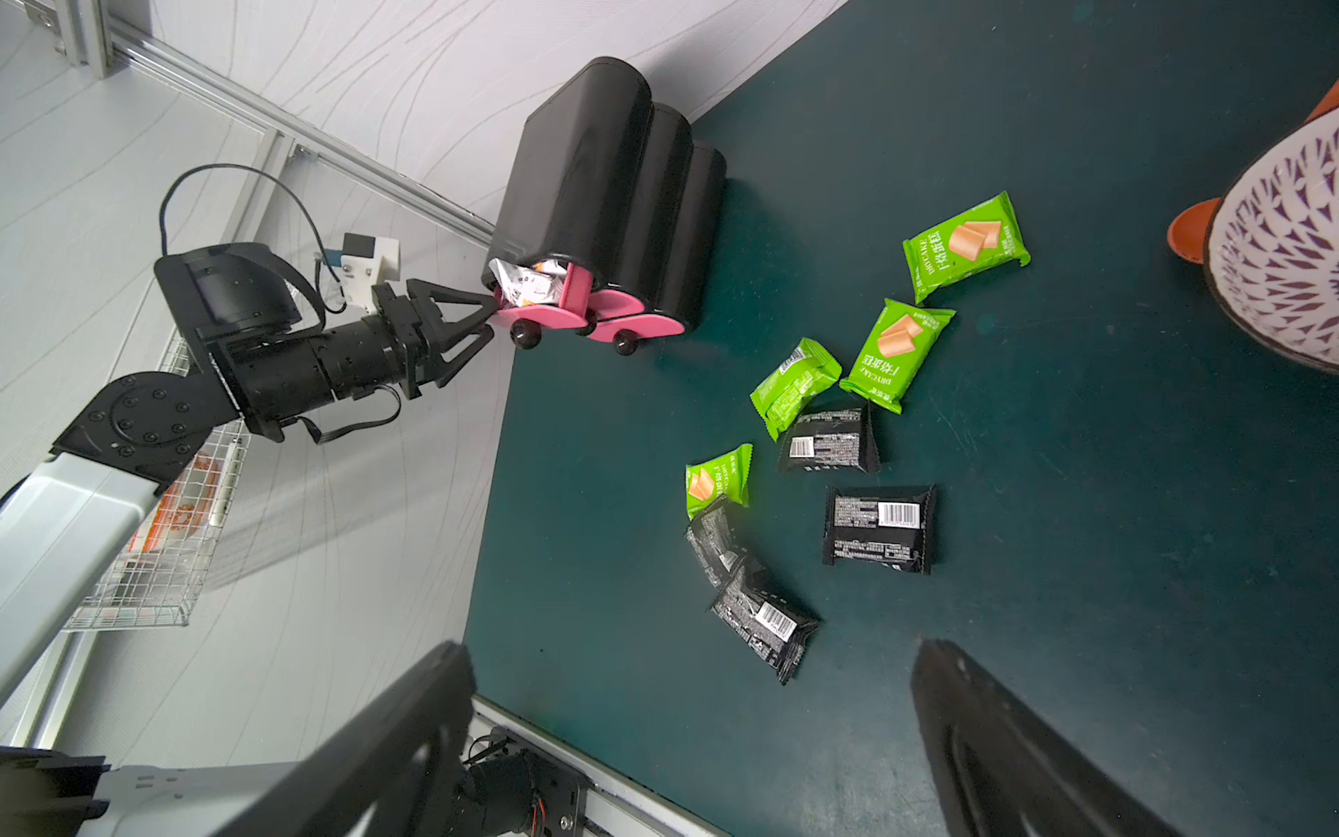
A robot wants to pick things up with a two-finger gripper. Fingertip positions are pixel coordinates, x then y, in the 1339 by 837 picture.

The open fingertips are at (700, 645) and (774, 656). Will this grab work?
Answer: No

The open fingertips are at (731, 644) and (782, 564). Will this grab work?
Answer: Yes

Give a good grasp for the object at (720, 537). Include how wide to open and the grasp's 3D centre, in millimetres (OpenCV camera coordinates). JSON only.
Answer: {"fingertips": [[721, 626], [773, 558]], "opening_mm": 74, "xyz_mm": [54, 142, 390]}

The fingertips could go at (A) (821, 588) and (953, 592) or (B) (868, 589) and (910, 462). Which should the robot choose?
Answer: B

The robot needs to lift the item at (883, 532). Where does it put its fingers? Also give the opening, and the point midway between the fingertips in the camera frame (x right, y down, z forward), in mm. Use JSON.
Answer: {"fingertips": [[822, 518], [948, 538]], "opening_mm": 89, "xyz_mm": [141, 78, 335]}

